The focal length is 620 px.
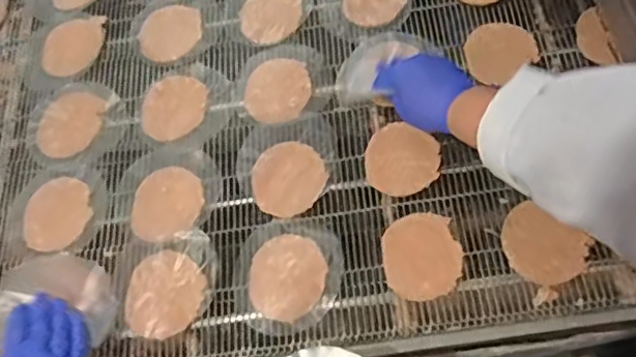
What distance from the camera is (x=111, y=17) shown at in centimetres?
85.1

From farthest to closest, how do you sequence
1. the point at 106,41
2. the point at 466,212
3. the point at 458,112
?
1. the point at 106,41
2. the point at 466,212
3. the point at 458,112

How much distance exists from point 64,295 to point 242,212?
0.20 m

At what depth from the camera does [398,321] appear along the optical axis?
2.049ft

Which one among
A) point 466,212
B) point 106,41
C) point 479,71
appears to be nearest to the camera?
point 466,212

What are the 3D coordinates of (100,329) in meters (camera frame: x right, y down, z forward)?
(-0.217, 0.151, 0.648)

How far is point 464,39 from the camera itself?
740mm

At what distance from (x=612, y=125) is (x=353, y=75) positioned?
0.38 meters

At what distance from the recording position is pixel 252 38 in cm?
79.8

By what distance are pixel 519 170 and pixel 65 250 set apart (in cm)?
49.7

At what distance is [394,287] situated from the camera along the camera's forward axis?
0.63 meters

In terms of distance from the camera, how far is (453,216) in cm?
64.9

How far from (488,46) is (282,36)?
0.26 metres

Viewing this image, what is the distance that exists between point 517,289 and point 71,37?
2.109 feet

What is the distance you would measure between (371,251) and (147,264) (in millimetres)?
244

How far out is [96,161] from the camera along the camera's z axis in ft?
2.48

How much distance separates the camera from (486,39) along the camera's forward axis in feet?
2.40

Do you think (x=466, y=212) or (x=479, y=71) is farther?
(x=479, y=71)

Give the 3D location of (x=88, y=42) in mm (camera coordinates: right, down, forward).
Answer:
(-307, -183, 835)

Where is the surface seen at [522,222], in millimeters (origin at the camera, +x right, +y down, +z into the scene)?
(210, 46, 626)

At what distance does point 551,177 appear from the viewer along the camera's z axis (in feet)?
1.55

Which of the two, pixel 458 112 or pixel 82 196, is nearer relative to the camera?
pixel 458 112
